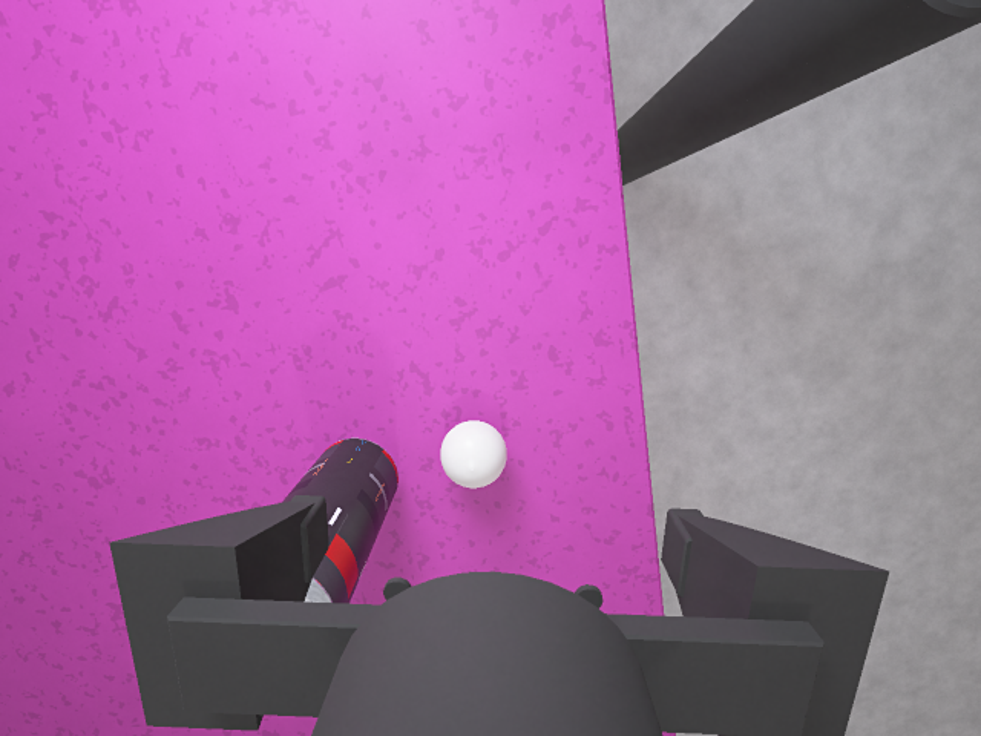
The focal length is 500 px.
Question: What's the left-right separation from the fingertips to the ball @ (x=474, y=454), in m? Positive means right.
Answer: -0.014

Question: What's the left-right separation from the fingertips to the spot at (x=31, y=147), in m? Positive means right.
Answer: -0.264

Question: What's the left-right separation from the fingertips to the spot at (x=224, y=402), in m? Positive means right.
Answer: -0.174

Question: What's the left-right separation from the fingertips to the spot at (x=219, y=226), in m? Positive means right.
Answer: -0.162

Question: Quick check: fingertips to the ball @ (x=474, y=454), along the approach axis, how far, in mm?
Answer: 133

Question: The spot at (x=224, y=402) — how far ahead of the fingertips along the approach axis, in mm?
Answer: 170

